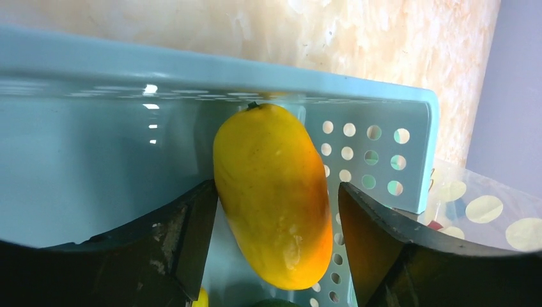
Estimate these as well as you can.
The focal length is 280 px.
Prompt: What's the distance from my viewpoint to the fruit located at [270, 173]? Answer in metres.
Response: 0.115

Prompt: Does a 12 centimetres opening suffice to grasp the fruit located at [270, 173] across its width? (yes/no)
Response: yes

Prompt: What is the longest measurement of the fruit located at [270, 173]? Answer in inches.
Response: 3.7

